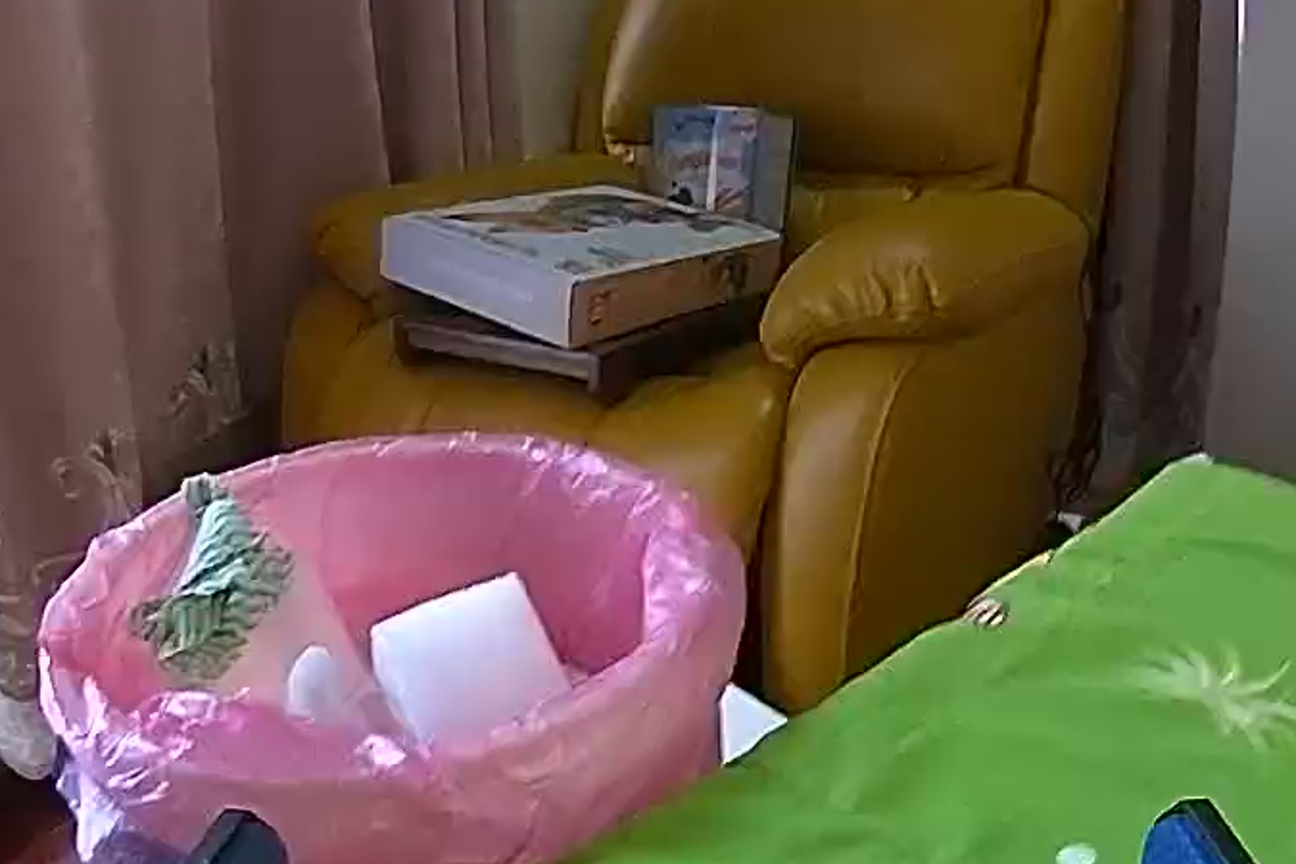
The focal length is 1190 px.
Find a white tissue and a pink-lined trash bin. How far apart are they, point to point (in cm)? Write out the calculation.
White tissue: pixel (471, 661), depth ≈ 35.8 cm
Pink-lined trash bin: pixel (396, 834), depth ≈ 29.2 cm
Difference in the image plane ≈ 3.9 cm
Depth difference = 35.8 - 29.2 = 6.6 cm
Straight-line distance = √(difference in the image plane² + depth difference²) = √(3.9² + 6.6²) = 7.7 cm
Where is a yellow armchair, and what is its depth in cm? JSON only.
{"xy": [876, 452], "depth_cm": 107.7}
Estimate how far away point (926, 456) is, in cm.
116.7
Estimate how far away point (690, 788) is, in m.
0.34
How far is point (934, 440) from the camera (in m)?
1.17
